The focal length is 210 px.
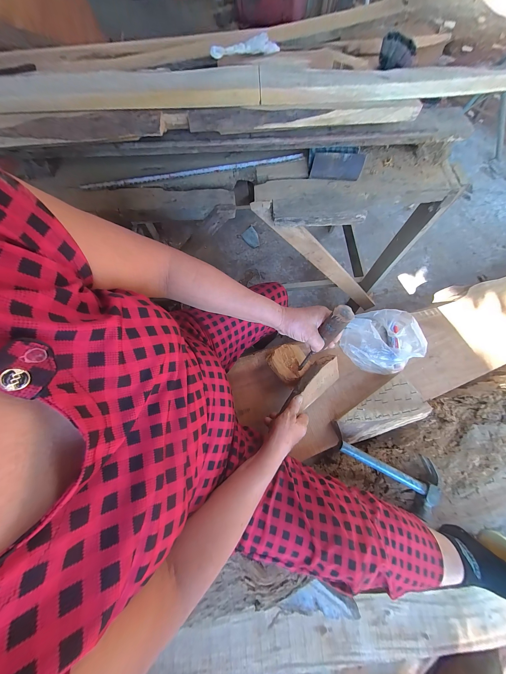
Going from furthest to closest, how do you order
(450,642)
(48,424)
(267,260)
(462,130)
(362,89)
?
1. (267,260)
2. (450,642)
3. (462,130)
4. (362,89)
5. (48,424)

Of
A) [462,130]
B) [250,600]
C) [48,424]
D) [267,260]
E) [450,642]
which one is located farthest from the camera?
[267,260]

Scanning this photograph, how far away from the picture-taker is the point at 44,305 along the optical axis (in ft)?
0.459

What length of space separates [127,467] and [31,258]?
168 mm

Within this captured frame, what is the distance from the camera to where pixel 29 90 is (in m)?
0.380

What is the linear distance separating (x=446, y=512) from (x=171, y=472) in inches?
28.22

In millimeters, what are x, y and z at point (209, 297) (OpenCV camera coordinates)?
(-66, -60, 325)

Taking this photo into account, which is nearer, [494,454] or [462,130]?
[462,130]

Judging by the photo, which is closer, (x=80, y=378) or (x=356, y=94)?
(x=80, y=378)

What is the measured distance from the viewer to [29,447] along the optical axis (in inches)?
5.05

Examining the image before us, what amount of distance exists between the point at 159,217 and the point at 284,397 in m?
0.505

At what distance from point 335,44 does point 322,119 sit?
0.239 meters

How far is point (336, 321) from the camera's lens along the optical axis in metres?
0.326

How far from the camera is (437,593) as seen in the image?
48.6 centimetres

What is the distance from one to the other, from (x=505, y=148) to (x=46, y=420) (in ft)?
9.088

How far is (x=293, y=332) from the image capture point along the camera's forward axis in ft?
1.159

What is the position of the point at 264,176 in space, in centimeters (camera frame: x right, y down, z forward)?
(2.6, -36.0, 47.7)

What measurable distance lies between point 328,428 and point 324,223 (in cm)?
47.0

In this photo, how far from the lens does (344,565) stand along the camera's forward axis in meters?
0.299

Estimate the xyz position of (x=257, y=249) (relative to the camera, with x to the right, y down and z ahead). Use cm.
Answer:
(2.3, -48.3, 117.9)

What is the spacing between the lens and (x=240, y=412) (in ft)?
1.706

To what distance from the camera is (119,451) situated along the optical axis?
6.88 inches

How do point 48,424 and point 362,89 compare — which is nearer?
point 48,424
